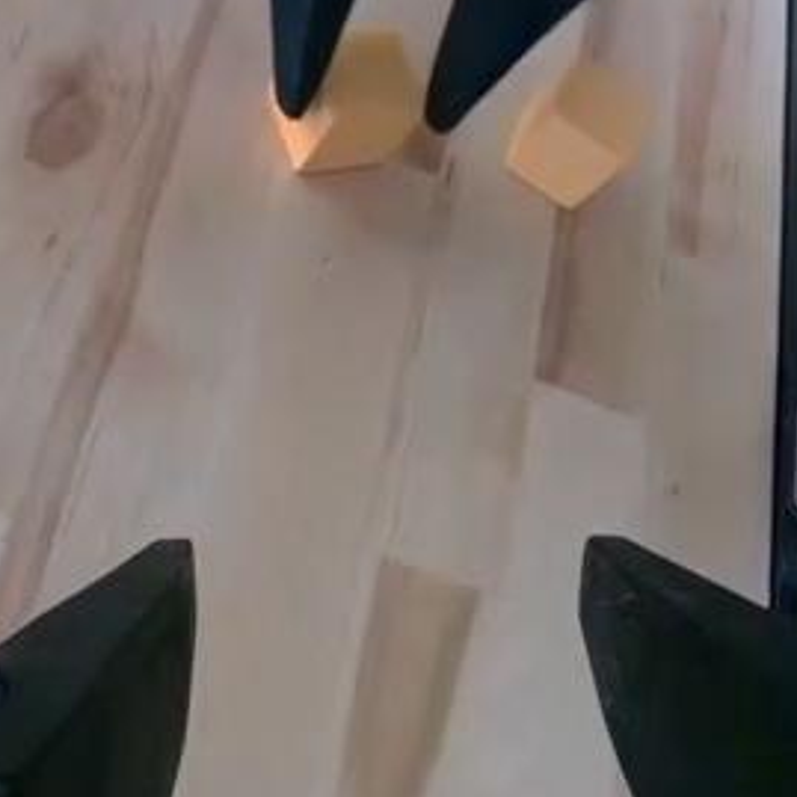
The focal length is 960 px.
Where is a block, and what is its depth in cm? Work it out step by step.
Pixel: (351, 131)
Endpoints: (279, 137), (417, 76)
Span in pixels = sqrt((417 - 279)**2 + (137 - 76)**2) = 151 px
True span ~ 4.3 cm
Depth = focal length * true span / span in pixels = 960 * 4.3 / 151 = 27.3 cm
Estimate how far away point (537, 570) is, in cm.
27.5
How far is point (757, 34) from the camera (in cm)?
38.9
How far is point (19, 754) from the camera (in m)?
0.061
